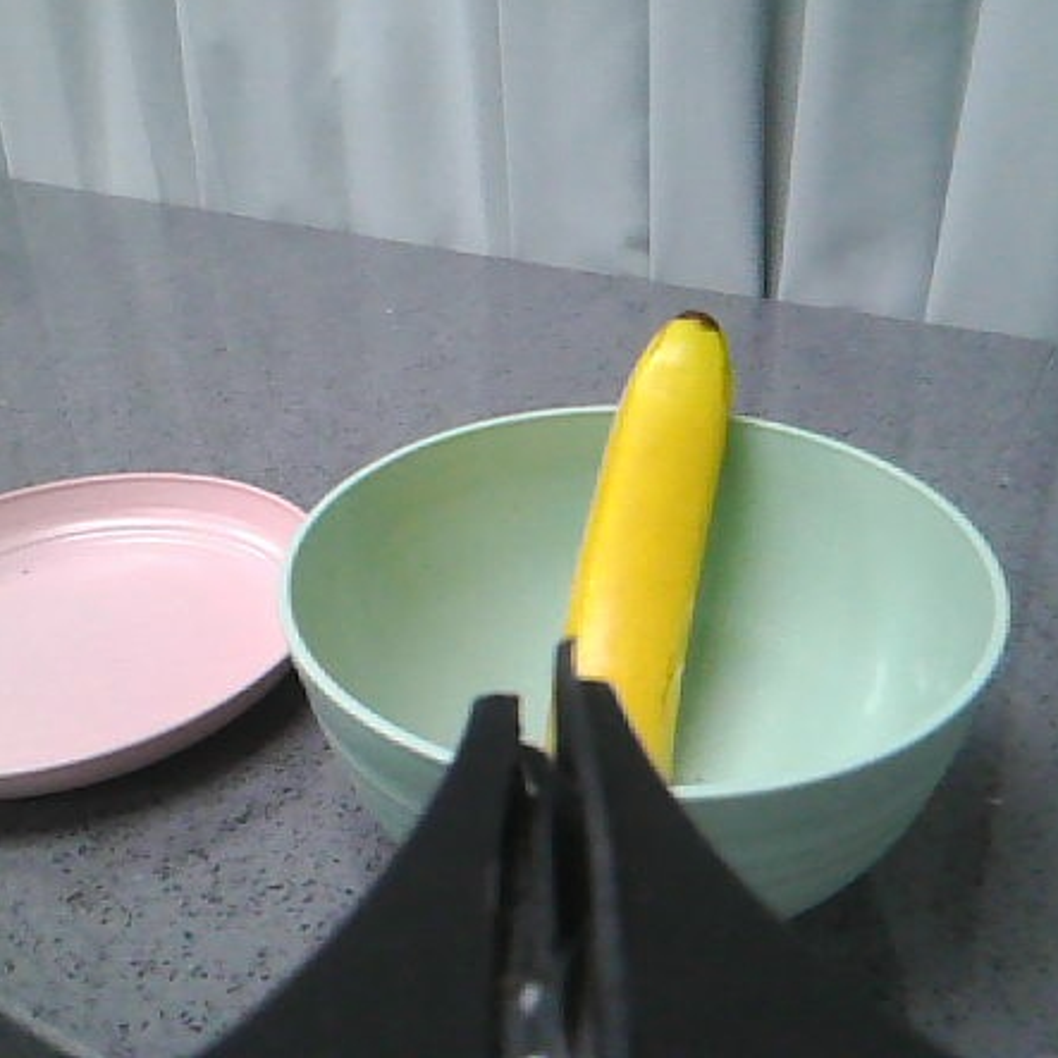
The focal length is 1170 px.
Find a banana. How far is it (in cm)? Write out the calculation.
Location: (653, 507)
Endpoints: (587, 530), (702, 549)
Apparent size = √((702 - 587)² + (549 - 530)²) = 117 px
True size ≈ 3.8 cm
Depth = focal length × true size / apparent size = 1170 × 3.8 / 117 = 38.0 cm
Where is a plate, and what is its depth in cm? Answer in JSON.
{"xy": [46, 638], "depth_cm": 46.2}
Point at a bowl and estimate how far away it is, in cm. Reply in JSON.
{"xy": [853, 605], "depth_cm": 38.4}
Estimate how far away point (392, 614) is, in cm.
38.3
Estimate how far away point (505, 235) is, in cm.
90.1
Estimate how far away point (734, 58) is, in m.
0.75
